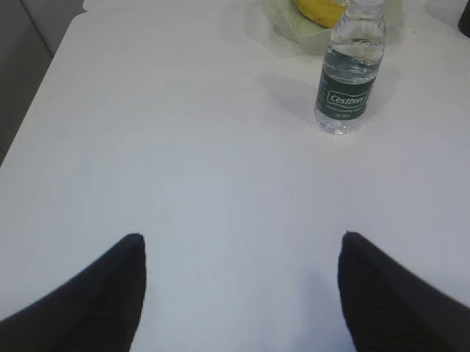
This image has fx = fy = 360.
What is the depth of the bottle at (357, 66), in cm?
38.0
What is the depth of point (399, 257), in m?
0.34
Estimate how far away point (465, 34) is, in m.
0.55
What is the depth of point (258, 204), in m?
0.39
